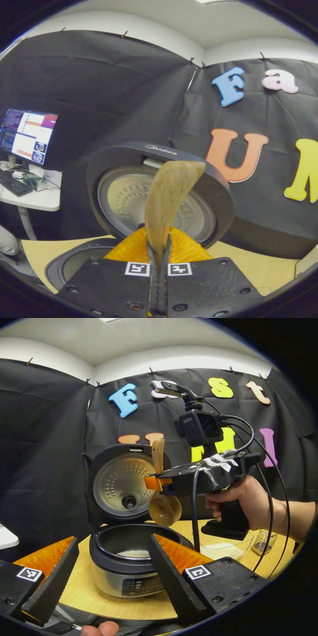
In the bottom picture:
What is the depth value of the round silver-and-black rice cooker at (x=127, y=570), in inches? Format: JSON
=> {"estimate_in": 6.7}
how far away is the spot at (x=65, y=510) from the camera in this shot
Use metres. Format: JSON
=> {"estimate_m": 0.776}
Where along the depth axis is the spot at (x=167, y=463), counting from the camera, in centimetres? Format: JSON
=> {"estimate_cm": 34.8}
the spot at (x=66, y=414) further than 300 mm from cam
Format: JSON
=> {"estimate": true}
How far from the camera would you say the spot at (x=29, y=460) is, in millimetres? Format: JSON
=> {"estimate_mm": 572}
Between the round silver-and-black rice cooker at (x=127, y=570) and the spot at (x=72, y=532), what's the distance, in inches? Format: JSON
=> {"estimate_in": 35.9}
